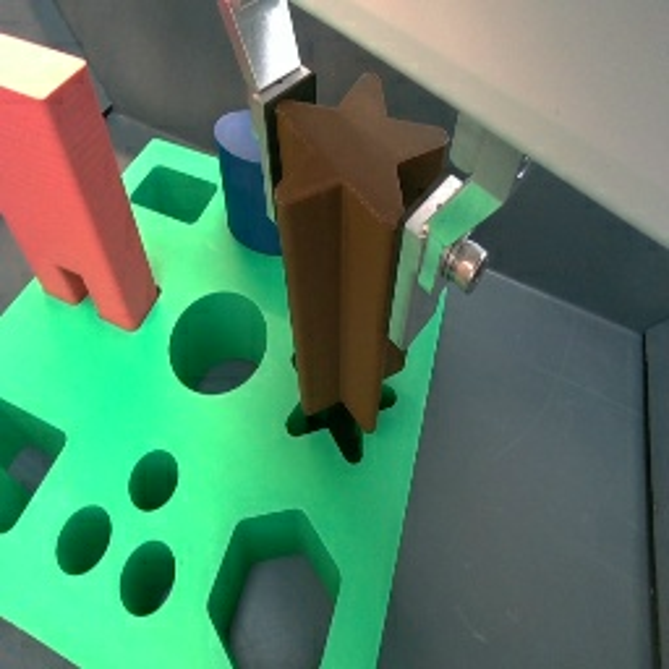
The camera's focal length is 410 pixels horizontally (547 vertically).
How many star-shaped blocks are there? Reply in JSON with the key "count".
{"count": 1}
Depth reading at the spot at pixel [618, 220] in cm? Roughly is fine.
Relative to the camera, the spot at pixel [618, 220] sits at a depth of 27 cm.
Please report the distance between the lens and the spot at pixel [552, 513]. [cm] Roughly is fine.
The spot at pixel [552, 513] lies at roughly 23 cm from the camera.
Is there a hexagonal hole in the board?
Yes, there is a hexagonal hole in the board.
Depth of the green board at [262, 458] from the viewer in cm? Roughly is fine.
The photo places the green board at [262, 458] at a depth of 19 cm.
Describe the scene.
A gripper holds a brown star-shaped block above a matching hole in a green board. The board has several other holes of different shapes, and a red block and a blue cylinder stand at it. Everything sits on a dark grey surface with raised sides.
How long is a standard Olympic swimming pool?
A standard Olympic swimming pool is 50 metres long.
